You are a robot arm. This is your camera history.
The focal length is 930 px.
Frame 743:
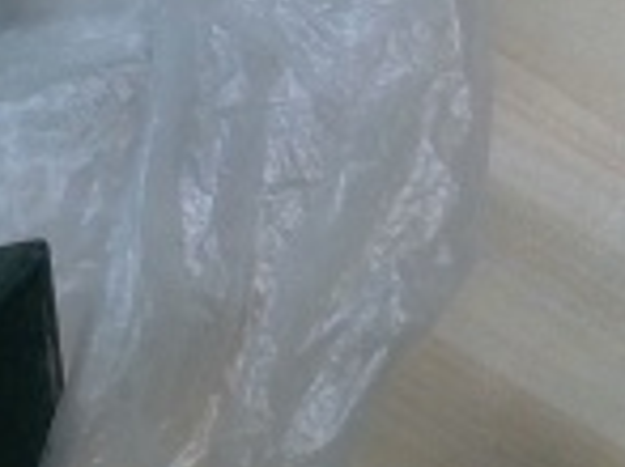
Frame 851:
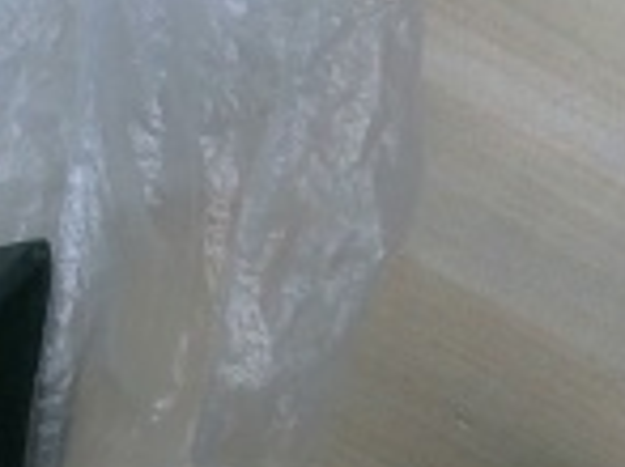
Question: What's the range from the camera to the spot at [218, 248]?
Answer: About 13.5cm

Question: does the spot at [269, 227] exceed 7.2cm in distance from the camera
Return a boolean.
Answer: True

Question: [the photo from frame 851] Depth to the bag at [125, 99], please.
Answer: About 13.2cm

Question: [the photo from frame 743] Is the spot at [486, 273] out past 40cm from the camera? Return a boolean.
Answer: False

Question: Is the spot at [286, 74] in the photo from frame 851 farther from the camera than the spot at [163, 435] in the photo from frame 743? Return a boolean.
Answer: True

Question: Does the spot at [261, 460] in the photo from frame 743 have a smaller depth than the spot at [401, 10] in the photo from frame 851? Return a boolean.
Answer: True

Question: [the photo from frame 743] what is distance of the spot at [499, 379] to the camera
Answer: About 14.3cm

